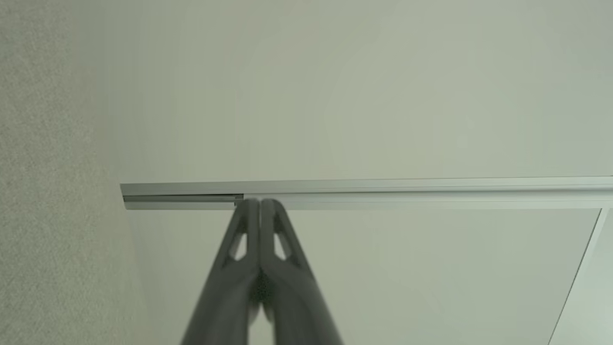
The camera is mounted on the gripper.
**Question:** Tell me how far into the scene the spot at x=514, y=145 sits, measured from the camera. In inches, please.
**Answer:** 30.9 inches

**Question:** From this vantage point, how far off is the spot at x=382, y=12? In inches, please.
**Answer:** 25.6 inches

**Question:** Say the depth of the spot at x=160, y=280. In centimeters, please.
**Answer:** 84.8 centimeters

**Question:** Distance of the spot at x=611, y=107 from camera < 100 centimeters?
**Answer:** Yes

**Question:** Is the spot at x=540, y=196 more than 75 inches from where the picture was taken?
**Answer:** No

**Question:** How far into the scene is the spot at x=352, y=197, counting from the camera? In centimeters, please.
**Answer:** 80.8 centimeters

